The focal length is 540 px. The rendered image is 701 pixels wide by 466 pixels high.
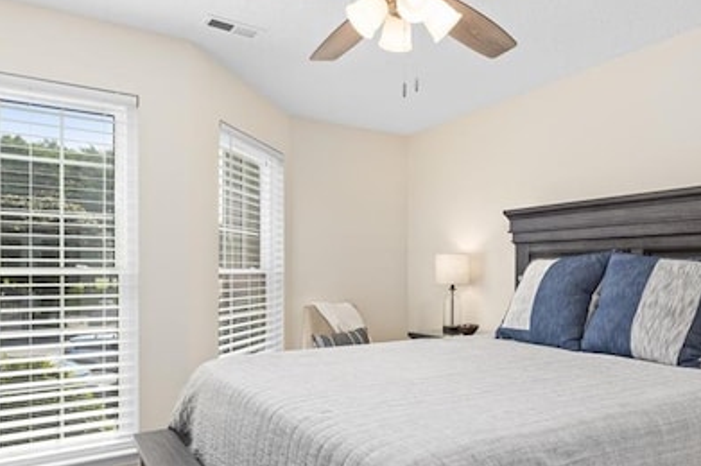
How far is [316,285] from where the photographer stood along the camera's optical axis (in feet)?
14.7

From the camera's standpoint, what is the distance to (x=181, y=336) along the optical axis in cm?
306

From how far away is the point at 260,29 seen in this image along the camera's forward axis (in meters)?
2.95

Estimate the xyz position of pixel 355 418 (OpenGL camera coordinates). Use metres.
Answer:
(0.02, -0.48, -1.34)

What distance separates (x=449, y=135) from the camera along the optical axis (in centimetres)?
452

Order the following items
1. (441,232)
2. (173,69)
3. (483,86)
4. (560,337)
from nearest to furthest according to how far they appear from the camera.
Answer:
(560,337)
(173,69)
(483,86)
(441,232)

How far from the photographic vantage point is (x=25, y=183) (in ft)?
8.96

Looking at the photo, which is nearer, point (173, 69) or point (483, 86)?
point (173, 69)

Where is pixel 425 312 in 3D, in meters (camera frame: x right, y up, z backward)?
(0.68, -0.72, -4.69)

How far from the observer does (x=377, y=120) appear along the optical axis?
4.57 metres

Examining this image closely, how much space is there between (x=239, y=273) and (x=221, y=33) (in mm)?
1567

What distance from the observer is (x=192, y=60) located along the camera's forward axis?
317cm

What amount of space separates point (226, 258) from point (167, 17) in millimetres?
1514

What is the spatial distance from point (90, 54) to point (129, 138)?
1.43 feet

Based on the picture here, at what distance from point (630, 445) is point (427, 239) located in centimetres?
346

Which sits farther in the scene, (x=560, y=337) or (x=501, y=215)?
(x=501, y=215)

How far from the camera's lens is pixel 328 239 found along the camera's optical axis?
4.58m

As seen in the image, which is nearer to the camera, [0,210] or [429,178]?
[0,210]

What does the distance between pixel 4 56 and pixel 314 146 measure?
7.54ft

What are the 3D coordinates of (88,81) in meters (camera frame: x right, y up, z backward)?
(-1.31, 0.75, -2.88)

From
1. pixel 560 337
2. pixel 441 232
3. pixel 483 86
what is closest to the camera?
pixel 560 337

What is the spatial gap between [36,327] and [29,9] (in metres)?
1.53

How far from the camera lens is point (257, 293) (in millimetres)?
4047
